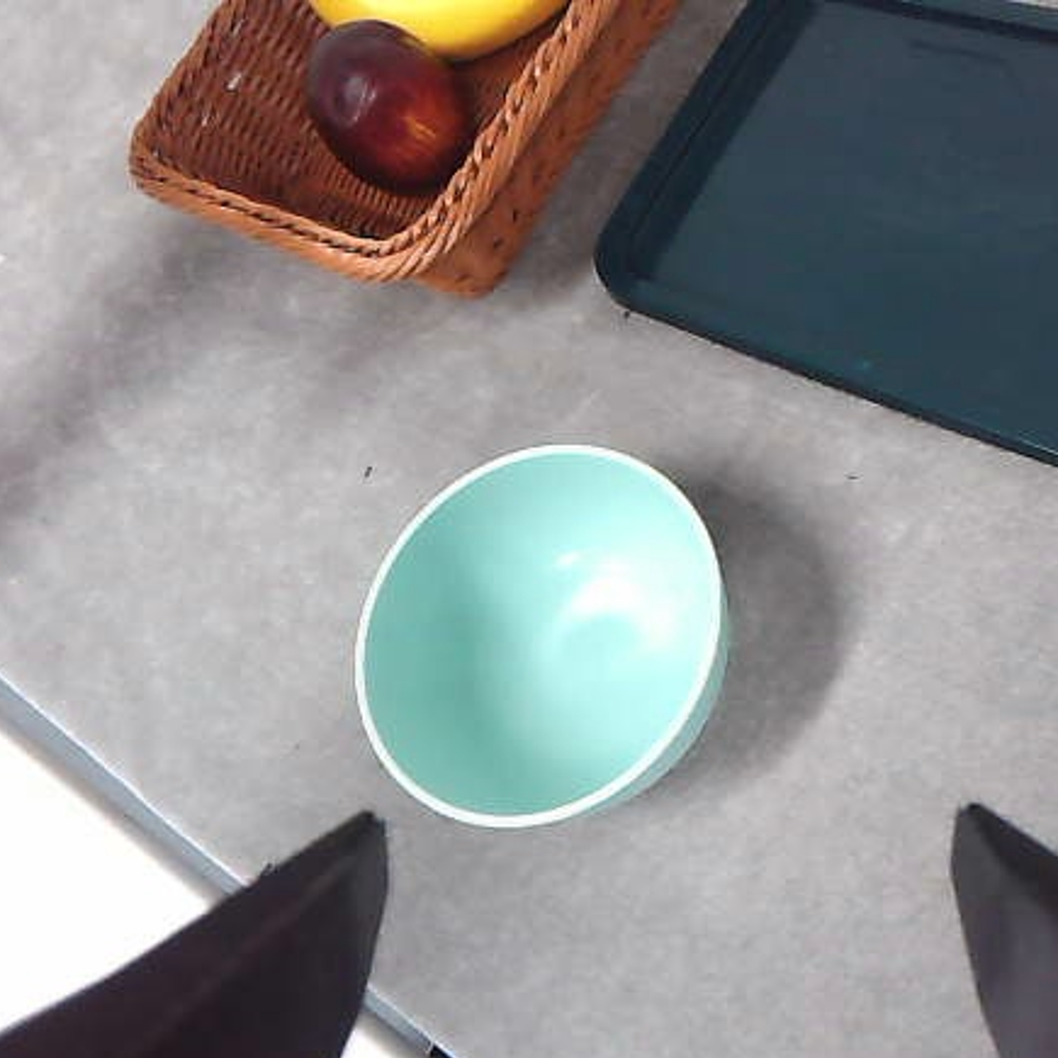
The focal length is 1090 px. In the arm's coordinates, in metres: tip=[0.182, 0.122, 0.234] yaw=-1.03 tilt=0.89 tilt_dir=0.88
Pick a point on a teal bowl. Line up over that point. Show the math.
Teal bowl: at (546, 633)
Spot straight below the gripper: (956, 1005)
Offset right in the picture ≈ -0.124 m
Offset up in the picture ≈ 0.120 m
Picture right, in the arm's axes = (cos(yaw), sin(yaw)) = (cos(-1.03), sin(-1.03)) = (0.515, -0.857)
Picture up, in the arm's axes = (-sin(yaw), cos(yaw)) = (0.857, 0.515)
Move = offset right × picture right + offset up × picture up = -0.124 × (0.515, -0.857) + 0.120 × (0.857, 0.515) = (0.039, 0.168) m
New position = tip + move = (0.182, 0.122) + (0.039, 0.168) = (0.221, 0.290) m
Distance to move = √(0.039² + 0.168²) = 0.172 m
Lined up already (within 0.02 m)? 0.172 ≥ 0.02, so no
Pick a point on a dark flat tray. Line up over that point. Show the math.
Dark flat tray: at (1039, 232)
Spot straight below the gripper: (956, 1005)
Offset right in the picture ≈ 0.055 m
Offset up in the picture ≈ 0.243 m
Picture right, in the arm's axes = (cos(yaw), sin(yaw)) = (cos(-1.03), sin(-1.03)) = (0.515, -0.857)
Picture up, in the arm's axes = (-sin(yaw), cos(yaw)) = (0.857, 0.515)
Move = offset right × picture right + offset up × picture up = 0.055 × (0.515, -0.857) + 0.243 × (0.857, 0.515) = (0.237, 0.078) m
New position = tip + move = (0.182, 0.122) + (0.237, 0.078) = (0.419, 0.200) m
Distance to move = √(0.237² + 0.078²) = 0.250 m
Lined up already (within 0.02 m)? 0.250 ≥ 0.02, so no
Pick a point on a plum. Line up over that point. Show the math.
Plum: at (387, 103)
Spot straight below the gripper: (956, 1005)
Offset right in the picture ≈ -0.171 m
Offset up in the picture ≈ 0.323 m
Picture right, in the arm's axes = (cos(yaw), sin(yaw)) = (cos(-1.03), sin(-1.03)) = (0.515, -0.857)
Picture up, in the arm's axes = (-sin(yaw), cos(yaw)) = (0.857, 0.515)
Move = offset right × picture right + offset up × picture up = -0.171 × (0.515, -0.857) + 0.323 × (0.857, 0.515) = (0.189, 0.313) m
New position = tip + move = (0.182, 0.122) + (0.189, 0.313) = (0.371, 0.435) m
Distance to move = √(0.189² + 0.313²) = 0.366 m
Lined up already (within 0.02 m)? 0.366 ≥ 0.02, so no
